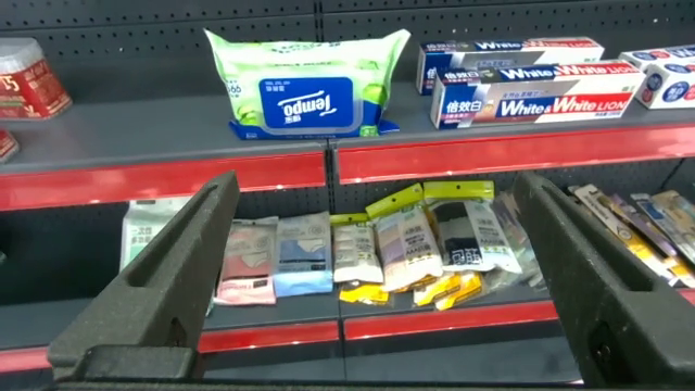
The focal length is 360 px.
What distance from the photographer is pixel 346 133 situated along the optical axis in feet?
1.331

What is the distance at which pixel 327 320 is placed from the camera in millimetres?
701

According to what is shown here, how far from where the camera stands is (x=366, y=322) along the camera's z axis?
0.695 metres

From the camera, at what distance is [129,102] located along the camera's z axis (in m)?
0.496

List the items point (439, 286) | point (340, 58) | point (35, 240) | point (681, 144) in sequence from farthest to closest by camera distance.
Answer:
point (35, 240), point (439, 286), point (681, 144), point (340, 58)

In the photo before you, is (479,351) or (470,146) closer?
(470,146)

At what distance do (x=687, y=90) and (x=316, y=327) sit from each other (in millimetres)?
665

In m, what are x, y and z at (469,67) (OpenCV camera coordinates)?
(0.146, -0.148, 0.411)

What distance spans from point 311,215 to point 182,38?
43.5 centimetres

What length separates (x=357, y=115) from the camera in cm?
39.1

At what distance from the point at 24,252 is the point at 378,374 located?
2.983 ft

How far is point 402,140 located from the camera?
0.408 m

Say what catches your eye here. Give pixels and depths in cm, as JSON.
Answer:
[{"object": "blue-label wipes pack", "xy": [304, 80], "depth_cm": 36.5}]

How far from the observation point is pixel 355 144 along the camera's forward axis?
40.4 cm

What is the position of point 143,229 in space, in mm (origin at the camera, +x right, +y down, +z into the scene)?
(-394, 65, 711)

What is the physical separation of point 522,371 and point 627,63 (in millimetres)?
845

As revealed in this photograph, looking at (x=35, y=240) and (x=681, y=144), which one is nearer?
(x=681, y=144)

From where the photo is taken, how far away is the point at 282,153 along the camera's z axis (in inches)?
16.00
